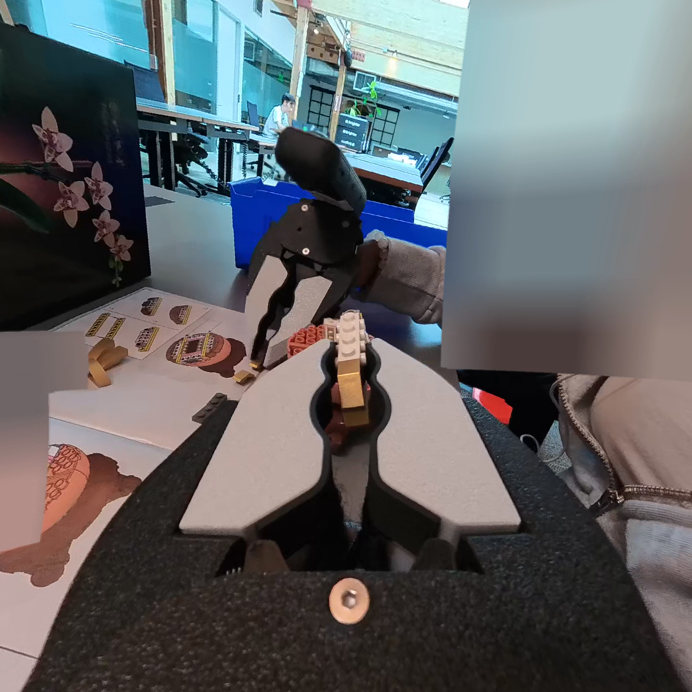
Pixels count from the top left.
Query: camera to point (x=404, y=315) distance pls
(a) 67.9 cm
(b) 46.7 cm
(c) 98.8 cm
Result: (b) 46.7 cm
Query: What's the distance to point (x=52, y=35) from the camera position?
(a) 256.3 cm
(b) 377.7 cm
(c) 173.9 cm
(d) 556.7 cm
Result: (b) 377.7 cm
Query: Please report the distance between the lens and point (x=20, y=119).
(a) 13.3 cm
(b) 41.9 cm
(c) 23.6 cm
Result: (c) 23.6 cm
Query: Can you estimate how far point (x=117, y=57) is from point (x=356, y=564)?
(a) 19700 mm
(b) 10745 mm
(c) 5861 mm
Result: (c) 5861 mm
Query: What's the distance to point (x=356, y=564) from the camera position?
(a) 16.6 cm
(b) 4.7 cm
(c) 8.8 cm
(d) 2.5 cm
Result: (a) 16.6 cm
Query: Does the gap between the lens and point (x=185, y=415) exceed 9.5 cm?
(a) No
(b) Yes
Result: (b) Yes
